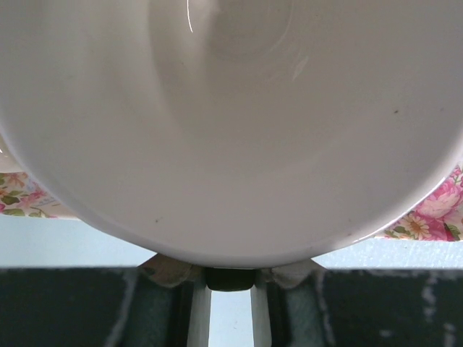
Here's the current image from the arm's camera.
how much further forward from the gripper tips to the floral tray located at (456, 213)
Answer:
1.9 centimetres
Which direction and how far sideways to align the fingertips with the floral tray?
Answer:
right: 13.3 centimetres
